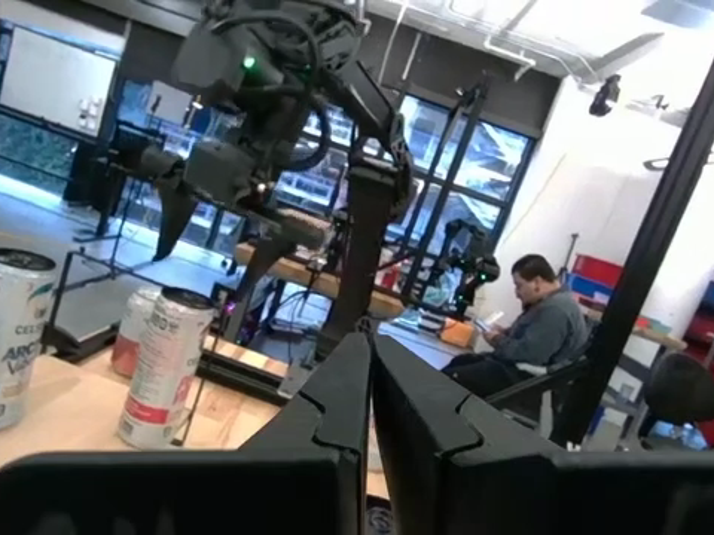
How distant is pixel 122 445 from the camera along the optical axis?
0.458m

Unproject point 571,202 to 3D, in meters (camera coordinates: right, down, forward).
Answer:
(1.864, -0.564, 4.329)

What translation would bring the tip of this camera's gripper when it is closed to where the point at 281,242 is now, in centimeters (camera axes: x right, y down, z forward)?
(-7.1, -4.2, 32.1)

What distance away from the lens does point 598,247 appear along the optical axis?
4.288 meters

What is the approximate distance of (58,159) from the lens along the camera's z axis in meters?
4.503

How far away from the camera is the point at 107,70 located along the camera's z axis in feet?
14.317

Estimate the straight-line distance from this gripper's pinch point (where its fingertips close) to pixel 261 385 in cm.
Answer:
70.8

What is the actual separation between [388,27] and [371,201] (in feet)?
14.330

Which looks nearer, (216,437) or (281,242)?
(281,242)

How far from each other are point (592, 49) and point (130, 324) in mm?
4603

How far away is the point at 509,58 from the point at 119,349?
15.281 ft

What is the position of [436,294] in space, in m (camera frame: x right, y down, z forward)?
(0.468, 0.165, 2.918)

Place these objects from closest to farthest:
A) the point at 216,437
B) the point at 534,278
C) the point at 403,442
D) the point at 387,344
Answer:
the point at 403,442, the point at 387,344, the point at 216,437, the point at 534,278

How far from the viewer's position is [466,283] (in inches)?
105.12

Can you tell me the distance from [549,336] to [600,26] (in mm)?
2796

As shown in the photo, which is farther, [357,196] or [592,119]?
[592,119]

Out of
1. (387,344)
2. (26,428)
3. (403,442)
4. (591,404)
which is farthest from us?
(591,404)

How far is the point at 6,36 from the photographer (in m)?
4.294

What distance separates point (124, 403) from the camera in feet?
1.723

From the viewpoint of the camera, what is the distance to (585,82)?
14.111 ft

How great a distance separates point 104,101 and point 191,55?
190.22 inches

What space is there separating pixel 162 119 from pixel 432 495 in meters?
4.931

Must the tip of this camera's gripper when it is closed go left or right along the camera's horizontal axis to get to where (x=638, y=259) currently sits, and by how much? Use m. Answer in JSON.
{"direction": "right", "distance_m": 0.406}

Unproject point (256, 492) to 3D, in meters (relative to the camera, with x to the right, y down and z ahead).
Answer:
(-0.008, 0.017, 0.035)

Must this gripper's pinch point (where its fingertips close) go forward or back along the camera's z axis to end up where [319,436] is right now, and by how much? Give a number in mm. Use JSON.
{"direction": "back", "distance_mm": 48}

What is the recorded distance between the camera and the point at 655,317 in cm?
388.4

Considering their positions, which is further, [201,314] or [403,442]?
[201,314]
